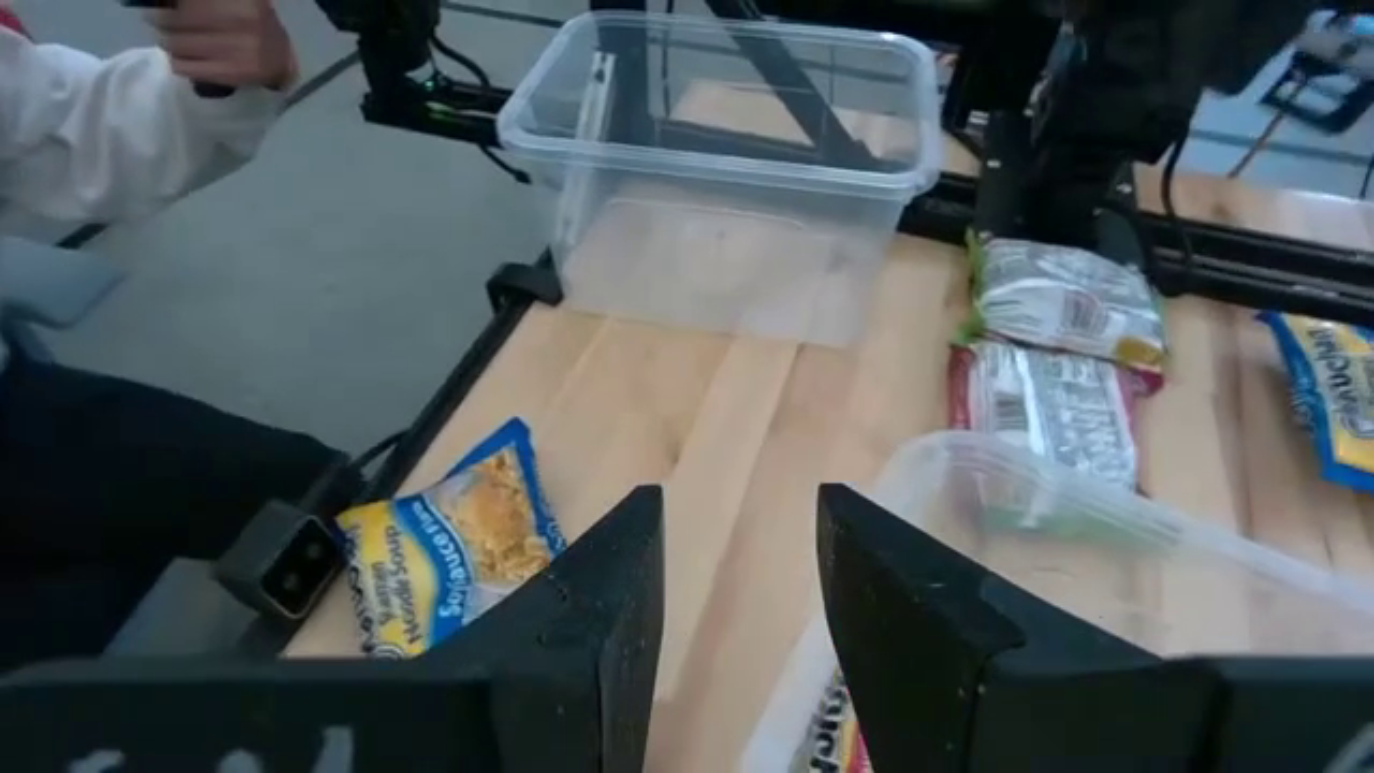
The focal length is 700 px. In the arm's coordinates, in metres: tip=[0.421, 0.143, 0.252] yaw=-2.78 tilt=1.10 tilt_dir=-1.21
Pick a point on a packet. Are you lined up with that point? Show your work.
Packet: pixel (445, 546)
Going straight down, the gripper lands: below the picture
Offset right in the picture ~ -0.131 m
Offset up in the picture ~ 0.118 m
Picture right, in the arm's axes = (cos(yaw), sin(yaw)) = (cos(-2.78), sin(-2.78)) = (-0.935, -0.354)
Picture up, in the arm's axes = (-sin(yaw), cos(yaw)) = (0.354, -0.935)
Move = offset right * picture right + offset up * picture up = -0.131 * (-0.935, -0.354) + 0.118 * (0.354, -0.935) = (0.164, -0.064) m
New position = tip + move = (0.421, 0.143) + (0.164, -0.064) = (0.585, 0.079) m
Length of the move = sqrt(0.164**2 + (-0.064)**2) = 0.176 m
Lined up (within 0.02 m)? 0.176 >= 0.02, so no
